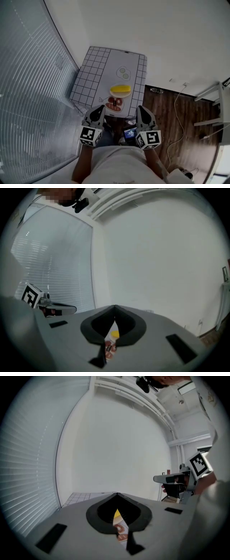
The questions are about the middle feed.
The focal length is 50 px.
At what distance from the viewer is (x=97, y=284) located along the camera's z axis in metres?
0.712

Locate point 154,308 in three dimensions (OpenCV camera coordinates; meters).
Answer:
(0.363, 0.278, 0.405)

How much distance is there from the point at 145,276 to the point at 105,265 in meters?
0.517

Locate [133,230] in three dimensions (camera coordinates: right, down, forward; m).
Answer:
(0.220, -0.585, 0.512)

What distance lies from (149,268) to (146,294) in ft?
0.782

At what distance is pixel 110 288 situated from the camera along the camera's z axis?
676 mm

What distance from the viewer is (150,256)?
43.6 cm

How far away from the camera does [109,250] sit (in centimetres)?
68.8

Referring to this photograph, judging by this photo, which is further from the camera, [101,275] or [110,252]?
[101,275]

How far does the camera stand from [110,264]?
674 mm

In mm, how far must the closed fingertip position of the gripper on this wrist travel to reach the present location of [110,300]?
613

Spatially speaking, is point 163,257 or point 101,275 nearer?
point 163,257

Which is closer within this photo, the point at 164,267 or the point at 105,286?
the point at 164,267

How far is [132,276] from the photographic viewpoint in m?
0.532

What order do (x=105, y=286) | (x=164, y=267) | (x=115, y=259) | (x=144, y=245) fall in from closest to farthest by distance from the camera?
(x=164, y=267) → (x=144, y=245) → (x=115, y=259) → (x=105, y=286)

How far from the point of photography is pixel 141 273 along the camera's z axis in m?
0.484

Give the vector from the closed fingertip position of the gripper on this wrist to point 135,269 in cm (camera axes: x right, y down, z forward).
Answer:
(20.5, -14.6, 41.0)

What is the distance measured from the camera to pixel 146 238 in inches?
17.61

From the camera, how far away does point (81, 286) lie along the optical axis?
534 millimetres

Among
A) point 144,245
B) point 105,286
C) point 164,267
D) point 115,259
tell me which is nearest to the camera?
point 164,267

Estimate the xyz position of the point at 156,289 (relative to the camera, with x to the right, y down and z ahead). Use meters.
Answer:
(0.365, 0.092, 0.411)

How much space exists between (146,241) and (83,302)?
92.3cm

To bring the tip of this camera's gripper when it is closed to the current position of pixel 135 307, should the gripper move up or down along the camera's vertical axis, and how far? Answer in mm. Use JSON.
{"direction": "down", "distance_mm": 244}

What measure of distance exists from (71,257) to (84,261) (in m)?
0.165

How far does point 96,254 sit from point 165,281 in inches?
37.40

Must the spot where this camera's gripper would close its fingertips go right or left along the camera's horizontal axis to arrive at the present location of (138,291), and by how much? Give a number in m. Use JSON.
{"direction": "right", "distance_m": 0.232}

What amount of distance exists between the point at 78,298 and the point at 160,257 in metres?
0.897
